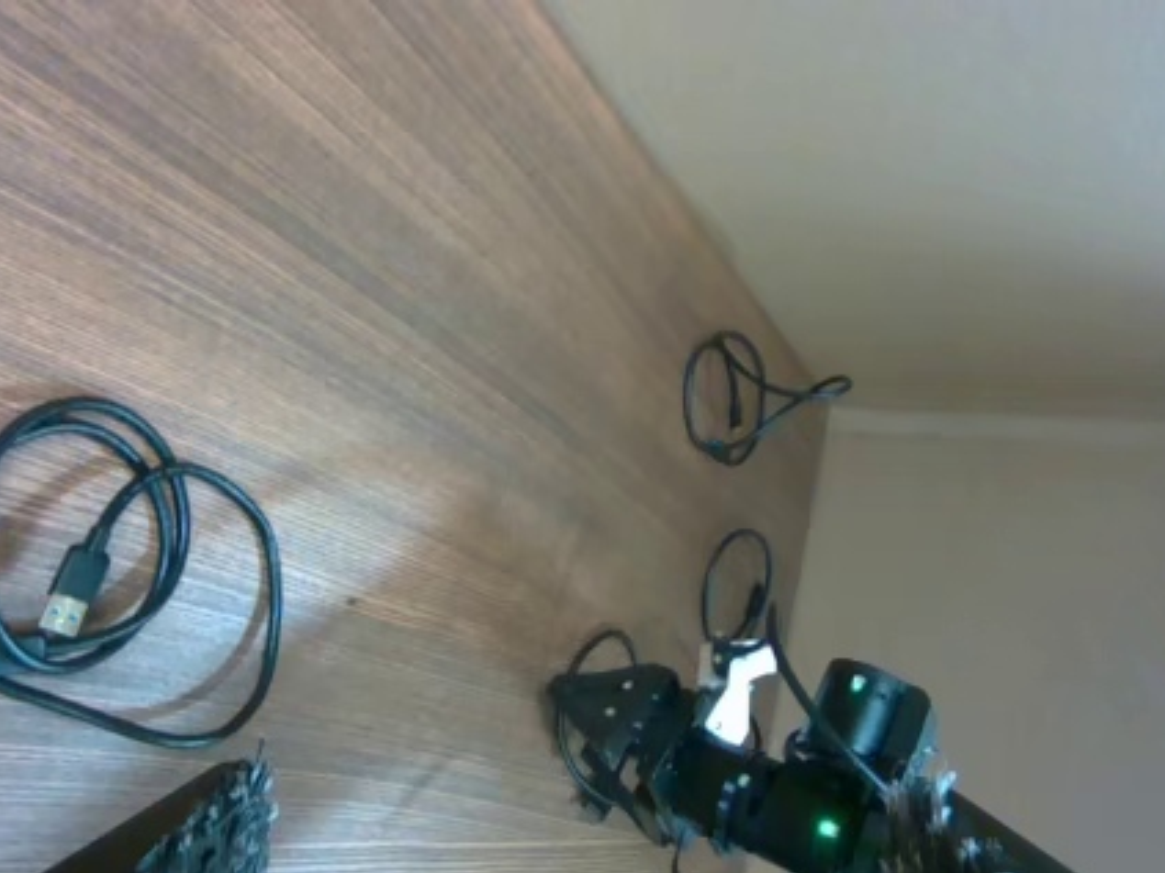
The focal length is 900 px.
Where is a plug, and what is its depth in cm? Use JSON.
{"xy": [84, 565], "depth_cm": 32.3}
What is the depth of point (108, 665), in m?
0.356
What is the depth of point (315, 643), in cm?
44.4
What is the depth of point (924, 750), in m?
0.518
